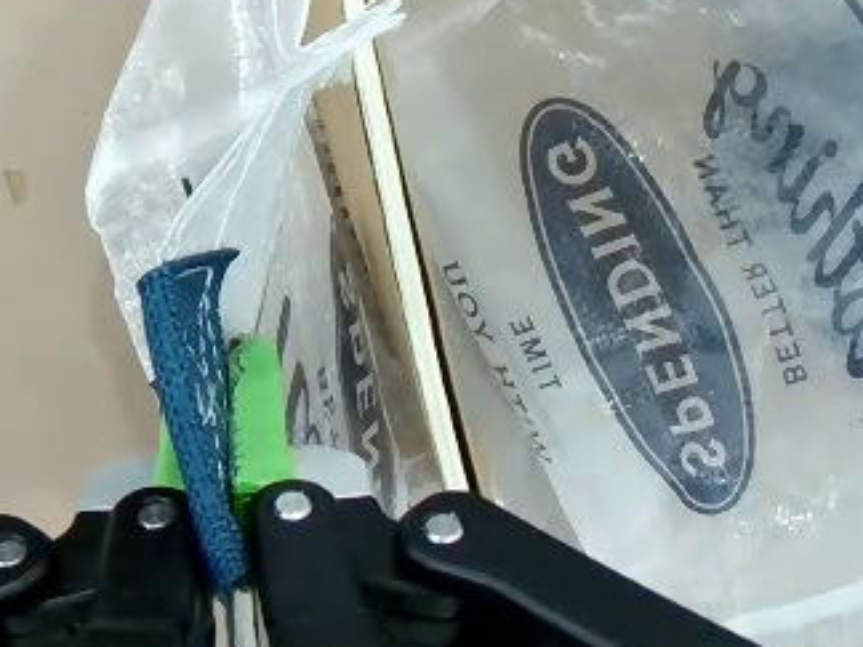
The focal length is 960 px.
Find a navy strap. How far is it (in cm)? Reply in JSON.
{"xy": [179, 291], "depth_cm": 12.1}
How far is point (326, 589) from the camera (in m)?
0.10
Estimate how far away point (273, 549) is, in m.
0.10
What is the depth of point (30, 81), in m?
0.34
